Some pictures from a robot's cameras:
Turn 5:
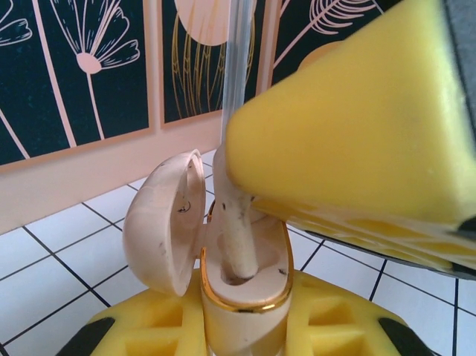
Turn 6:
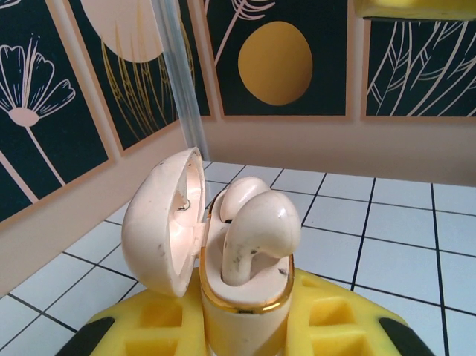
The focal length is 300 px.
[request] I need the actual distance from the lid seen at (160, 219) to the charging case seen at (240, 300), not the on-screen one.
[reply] About 2.3 centimetres
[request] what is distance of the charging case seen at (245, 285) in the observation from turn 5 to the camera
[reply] About 6.3 centimetres
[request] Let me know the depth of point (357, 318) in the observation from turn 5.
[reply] About 6.2 centimetres
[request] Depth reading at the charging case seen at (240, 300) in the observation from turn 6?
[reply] About 6.0 centimetres
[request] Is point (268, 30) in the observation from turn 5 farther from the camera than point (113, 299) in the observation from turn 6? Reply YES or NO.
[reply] YES
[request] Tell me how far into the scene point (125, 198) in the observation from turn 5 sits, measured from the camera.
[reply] About 58.0 centimetres
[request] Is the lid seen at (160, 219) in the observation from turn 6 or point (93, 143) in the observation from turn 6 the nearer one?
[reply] The lid seen at (160, 219) in the observation from turn 6
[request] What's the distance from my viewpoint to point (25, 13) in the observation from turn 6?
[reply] About 45.9 centimetres
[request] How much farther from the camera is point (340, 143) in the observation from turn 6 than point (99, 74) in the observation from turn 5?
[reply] 17.3 centimetres
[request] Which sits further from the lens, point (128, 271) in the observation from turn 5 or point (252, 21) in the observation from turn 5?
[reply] Point (252, 21) in the observation from turn 5
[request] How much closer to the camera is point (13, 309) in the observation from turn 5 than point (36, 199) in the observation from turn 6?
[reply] 15.3 centimetres
